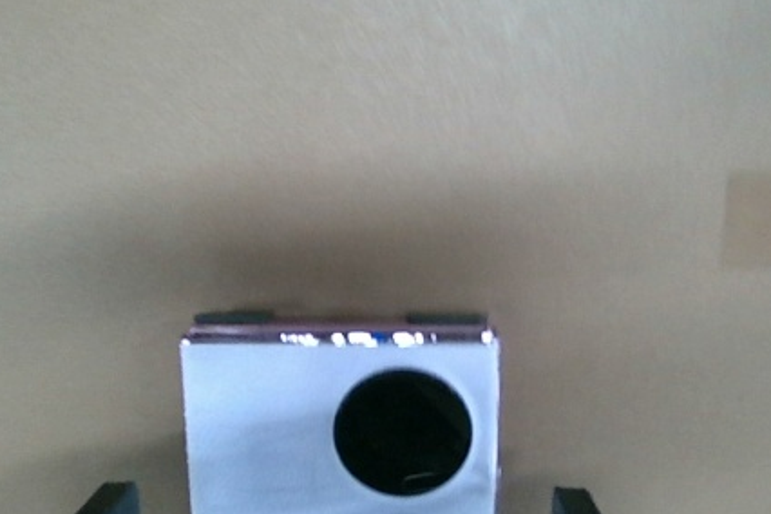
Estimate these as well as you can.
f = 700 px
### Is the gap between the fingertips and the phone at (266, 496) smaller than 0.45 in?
no

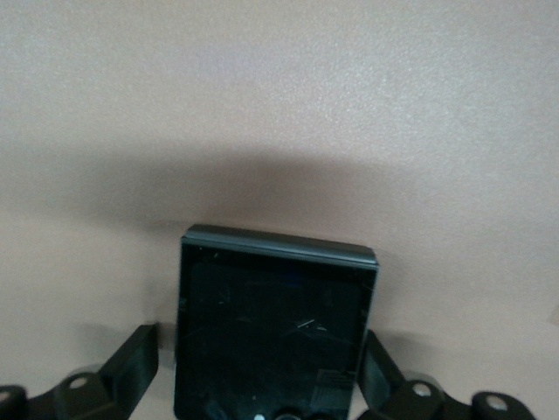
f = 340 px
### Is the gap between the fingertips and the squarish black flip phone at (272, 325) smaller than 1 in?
no

